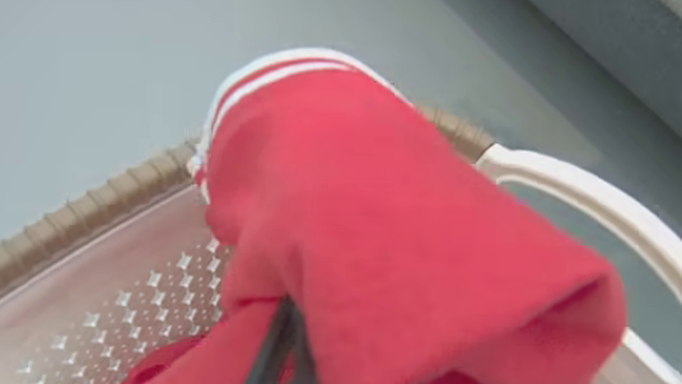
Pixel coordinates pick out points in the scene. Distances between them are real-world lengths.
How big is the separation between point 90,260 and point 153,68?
0.762 feet

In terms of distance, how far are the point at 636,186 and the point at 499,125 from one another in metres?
0.103

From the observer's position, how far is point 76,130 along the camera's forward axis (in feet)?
1.158

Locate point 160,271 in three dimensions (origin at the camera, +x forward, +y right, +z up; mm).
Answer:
(210, -61, -27)

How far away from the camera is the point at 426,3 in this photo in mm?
468

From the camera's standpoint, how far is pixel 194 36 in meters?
0.405

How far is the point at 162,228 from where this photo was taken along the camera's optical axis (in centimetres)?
19.3

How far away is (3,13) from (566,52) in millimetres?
377

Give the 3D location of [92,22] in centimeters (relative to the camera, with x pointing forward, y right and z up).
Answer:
(39.1, -15.2, 10.3)

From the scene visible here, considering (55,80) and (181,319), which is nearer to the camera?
(181,319)

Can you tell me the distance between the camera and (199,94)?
15.10 inches

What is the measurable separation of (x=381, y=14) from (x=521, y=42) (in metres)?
0.104

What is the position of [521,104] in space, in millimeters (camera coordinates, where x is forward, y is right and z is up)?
(443, 123, 58)

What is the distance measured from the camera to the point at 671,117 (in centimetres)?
40.7

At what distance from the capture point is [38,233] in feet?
0.531

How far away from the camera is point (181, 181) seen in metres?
0.185

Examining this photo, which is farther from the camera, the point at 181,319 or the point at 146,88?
the point at 146,88

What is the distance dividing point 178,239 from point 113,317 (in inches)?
1.44

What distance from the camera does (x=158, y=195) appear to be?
0.183 metres

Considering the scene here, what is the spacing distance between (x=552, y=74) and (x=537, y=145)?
6.5 centimetres
